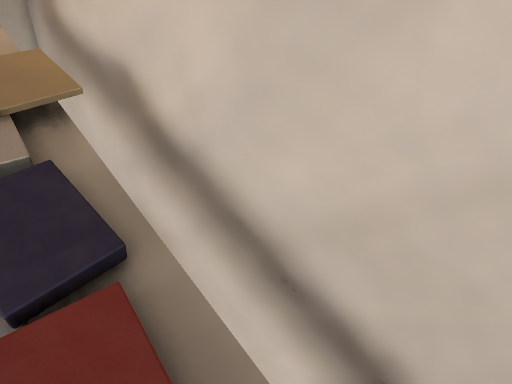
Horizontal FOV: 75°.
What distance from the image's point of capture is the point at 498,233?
325 mm

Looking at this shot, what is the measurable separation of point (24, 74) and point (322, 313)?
745mm

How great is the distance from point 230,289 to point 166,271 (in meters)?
0.40

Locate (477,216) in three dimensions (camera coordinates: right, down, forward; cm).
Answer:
(22.3, 2.5, 33.4)

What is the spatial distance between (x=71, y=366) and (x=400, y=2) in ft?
1.66

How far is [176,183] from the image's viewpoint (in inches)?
34.22

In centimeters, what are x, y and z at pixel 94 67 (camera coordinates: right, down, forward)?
(-48.2, -37.2, 99.1)

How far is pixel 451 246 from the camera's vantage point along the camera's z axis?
0.37 m

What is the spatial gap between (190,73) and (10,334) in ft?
1.57

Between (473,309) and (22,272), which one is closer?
(473,309)

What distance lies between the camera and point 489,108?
0.954 feet

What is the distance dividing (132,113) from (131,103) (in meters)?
0.03

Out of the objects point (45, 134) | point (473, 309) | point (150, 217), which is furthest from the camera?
point (150, 217)

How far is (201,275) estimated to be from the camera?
3.273 ft

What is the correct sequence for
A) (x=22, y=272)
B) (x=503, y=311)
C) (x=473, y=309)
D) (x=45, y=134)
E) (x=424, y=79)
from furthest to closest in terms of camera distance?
1. (x=45, y=134)
2. (x=22, y=272)
3. (x=473, y=309)
4. (x=503, y=311)
5. (x=424, y=79)

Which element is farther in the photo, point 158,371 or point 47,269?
point 47,269

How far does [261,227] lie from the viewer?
0.64 metres

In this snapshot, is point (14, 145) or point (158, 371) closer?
point (158, 371)

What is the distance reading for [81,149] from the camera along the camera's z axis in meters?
0.64

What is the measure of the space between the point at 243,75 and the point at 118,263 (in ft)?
1.12

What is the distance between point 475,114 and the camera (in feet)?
0.99

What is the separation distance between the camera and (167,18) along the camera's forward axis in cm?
60.6

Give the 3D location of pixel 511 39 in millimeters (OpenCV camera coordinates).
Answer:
(202, -120, 262)
